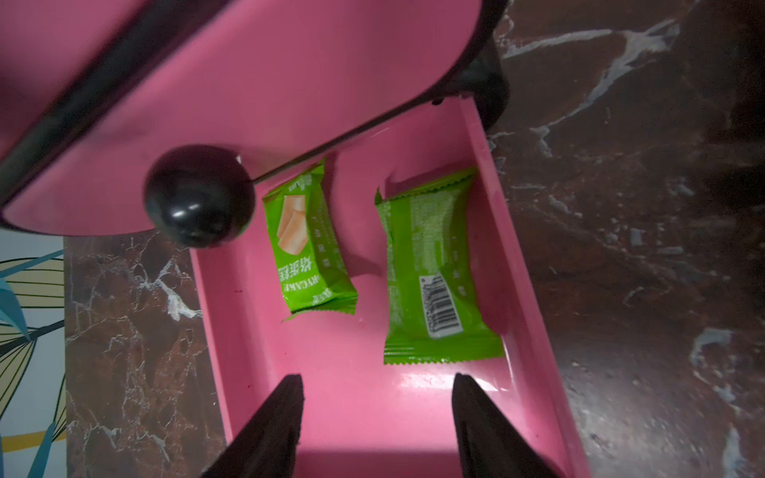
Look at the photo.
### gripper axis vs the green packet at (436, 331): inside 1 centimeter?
no

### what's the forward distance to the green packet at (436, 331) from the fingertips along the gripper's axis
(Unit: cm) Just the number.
2.4

